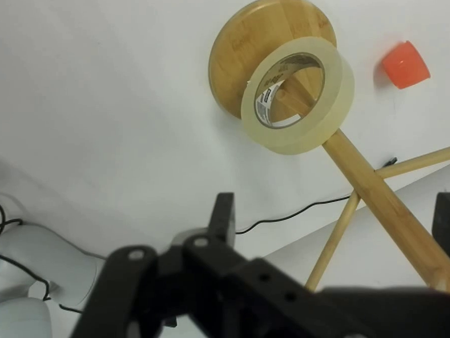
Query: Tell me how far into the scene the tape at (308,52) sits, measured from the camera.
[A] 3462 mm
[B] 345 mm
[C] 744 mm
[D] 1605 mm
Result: [B]
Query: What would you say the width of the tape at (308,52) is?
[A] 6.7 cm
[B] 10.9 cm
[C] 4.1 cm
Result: [B]
